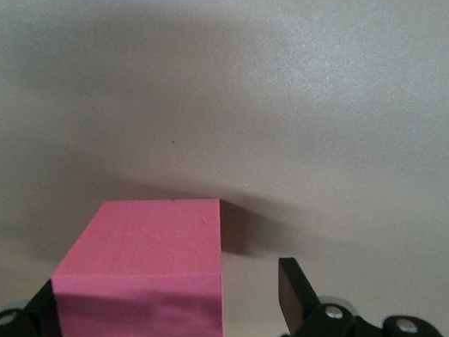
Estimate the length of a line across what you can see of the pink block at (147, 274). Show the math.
Actual span ≈ 5.9 cm
Opposite edges: (51, 276), (220, 273)
Apparent span = sqrt((220 - 51)^2 + (276 - 273)^2) = 169 px
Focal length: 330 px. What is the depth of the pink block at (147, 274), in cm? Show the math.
Depth = focal length * actual span / apparent span = 330 * 5.9 / 169 = 11.5 cm
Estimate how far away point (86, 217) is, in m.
0.175
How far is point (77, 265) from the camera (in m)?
0.120
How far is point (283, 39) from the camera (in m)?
0.146
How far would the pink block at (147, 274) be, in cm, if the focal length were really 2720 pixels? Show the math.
Depth = focal length * actual span / apparent span = 2720 * 5.9 / 169 = 95.0 cm
